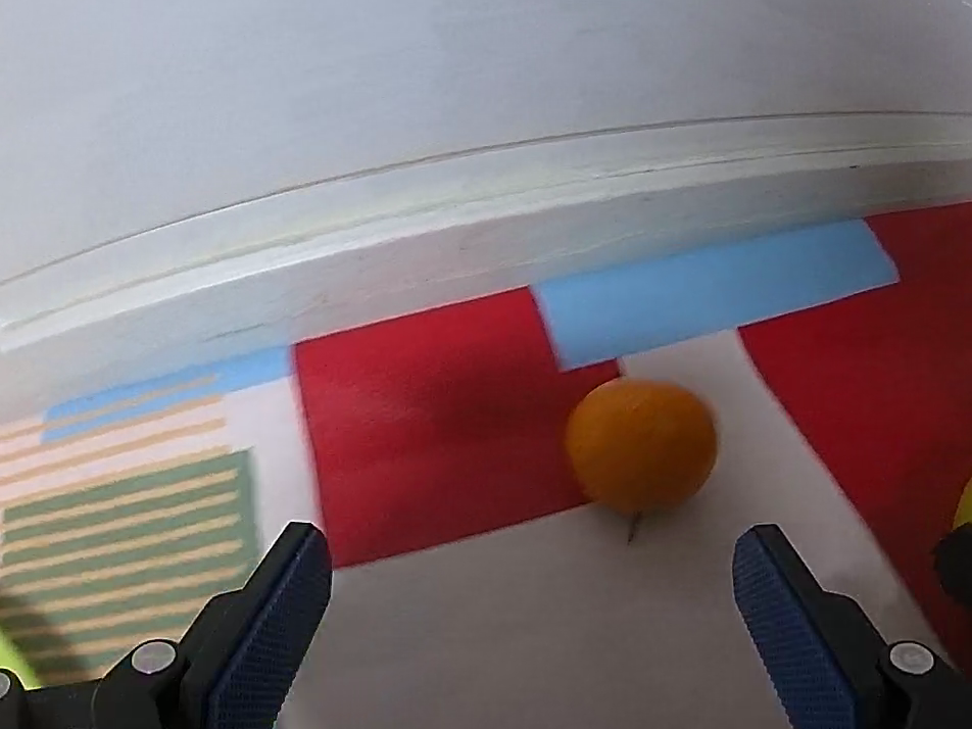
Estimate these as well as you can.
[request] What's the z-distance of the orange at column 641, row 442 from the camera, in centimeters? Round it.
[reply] Close to 16 centimeters.
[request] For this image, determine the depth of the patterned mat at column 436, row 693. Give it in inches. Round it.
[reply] Depth: 5 inches.
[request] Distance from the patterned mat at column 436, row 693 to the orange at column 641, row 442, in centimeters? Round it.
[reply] My estimate is 8 centimeters.
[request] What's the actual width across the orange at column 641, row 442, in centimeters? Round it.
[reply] I'd put it at 4 centimeters.
